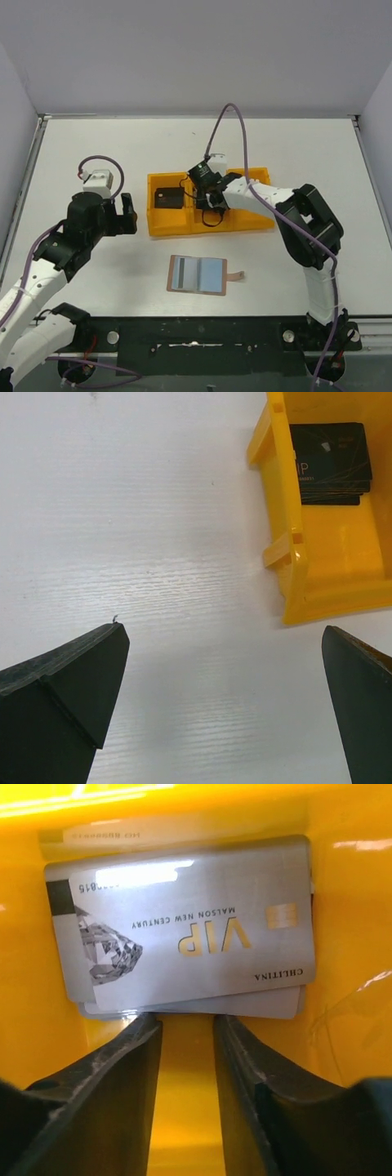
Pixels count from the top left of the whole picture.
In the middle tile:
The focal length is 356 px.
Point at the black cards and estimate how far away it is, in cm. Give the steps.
Location: (331, 457)
Opposite edges: (329, 424), (332, 504)
Apparent size = √((332 - 329)² + (504 - 424)²) = 80 px
Actual size ≈ 7.0 cm
Distance = focal length × actual size / apparent size = 356 × 7.0 / 80 = 31.1 cm
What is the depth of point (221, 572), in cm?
29.3
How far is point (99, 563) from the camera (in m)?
0.277
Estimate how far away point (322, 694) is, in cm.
29.6
